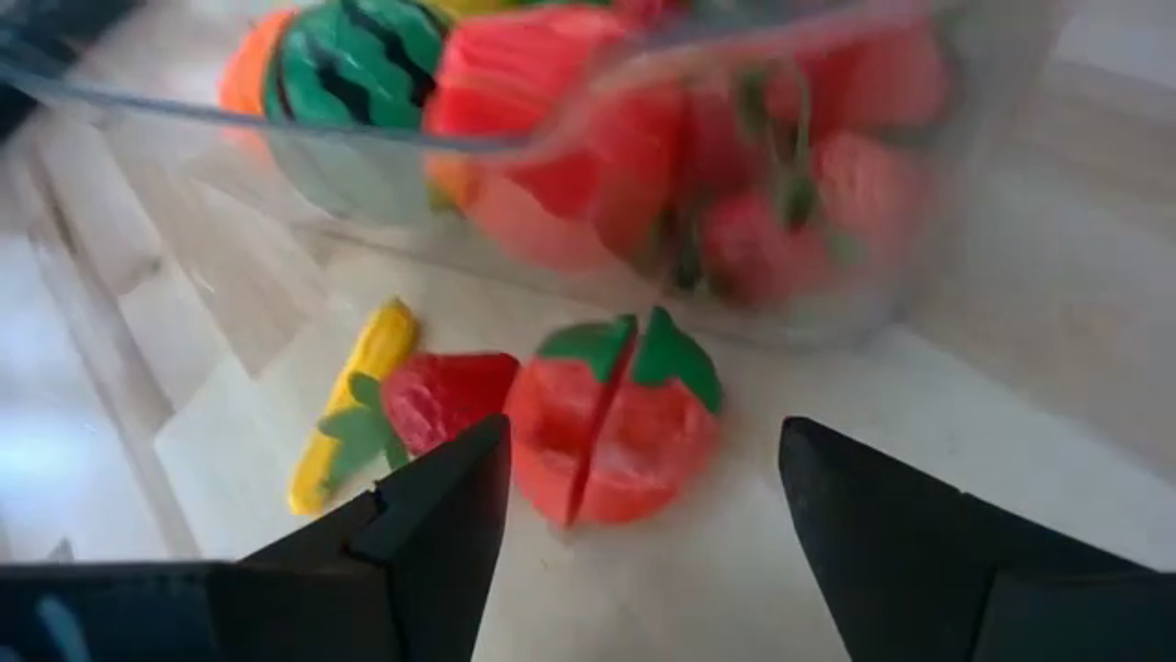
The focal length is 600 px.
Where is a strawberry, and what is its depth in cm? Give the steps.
Position in the image: (441, 398)
Edge pixels: (390, 422), (505, 353)
Apparent span = sqrt((505 - 390)^2 + (422 - 353)^2) = 134 px
Real span ≈ 3.3 cm
Distance from the camera = focal length * real span / apparent span = 600 * 3.3 / 134 = 14.8 cm
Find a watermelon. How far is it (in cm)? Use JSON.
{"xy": [359, 54], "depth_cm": 14.2}
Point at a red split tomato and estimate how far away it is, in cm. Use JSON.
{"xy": [616, 423], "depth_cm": 10.9}
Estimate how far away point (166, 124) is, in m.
0.291
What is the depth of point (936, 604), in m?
0.065
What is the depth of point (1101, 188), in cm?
12.7
